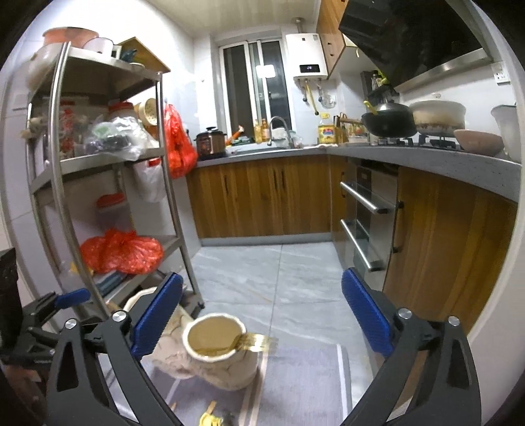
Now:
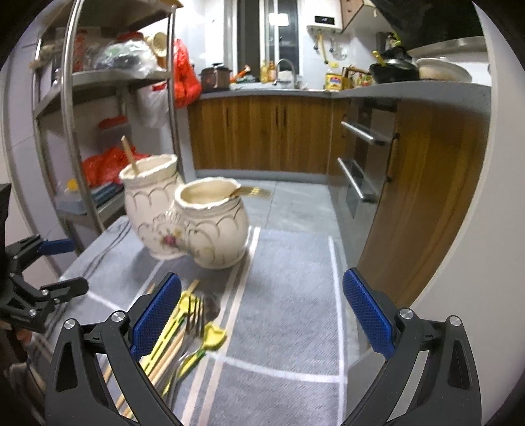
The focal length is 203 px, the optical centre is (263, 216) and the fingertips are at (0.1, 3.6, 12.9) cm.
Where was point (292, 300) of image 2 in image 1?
[302, 415]
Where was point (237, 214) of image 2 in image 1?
[245, 357]
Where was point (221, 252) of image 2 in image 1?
[234, 383]
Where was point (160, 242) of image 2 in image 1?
[176, 370]
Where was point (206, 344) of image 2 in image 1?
out of view
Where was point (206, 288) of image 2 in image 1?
[224, 409]
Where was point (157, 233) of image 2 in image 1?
[172, 366]
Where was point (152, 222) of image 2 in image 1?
[165, 360]
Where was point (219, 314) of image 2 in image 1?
out of view
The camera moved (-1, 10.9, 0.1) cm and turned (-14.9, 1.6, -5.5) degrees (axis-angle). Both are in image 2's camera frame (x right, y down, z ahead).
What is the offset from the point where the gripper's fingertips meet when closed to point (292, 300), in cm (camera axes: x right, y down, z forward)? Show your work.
Match in image 1: (302, 415)
Lens distortion: too large to triangulate
Depth by eye ≈ 21.4 cm
Right of the camera ≈ 3.3 cm
Down from the camera ≈ 9.4 cm
From the fingertips = (right, down, depth) - fingertips = (3.3, 9.4, 21.4) - (0.1, 3.6, 12.9) = (3.2, 5.8, 8.5) cm
Between the fingers? no
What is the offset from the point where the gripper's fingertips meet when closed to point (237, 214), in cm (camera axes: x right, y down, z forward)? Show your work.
Match in image 1: (245, 357)
Lens distortion: too large to triangulate
Depth by eye ≈ 23.0 cm
Right of the camera = (x - centre x) * depth / focal length = (237 - 263) * 23.0 / 203 = -2.9 cm
Down from the camera = (y - centre y) * depth / focal length = (214 - 216) * 23.0 / 203 = -0.2 cm
From the fingertips = (right, down, depth) - fingertips = (-2.9, -0.2, 23.0) - (0.1, 3.6, 12.9) = (-3.0, -3.8, 10.1) cm
Between the fingers? no
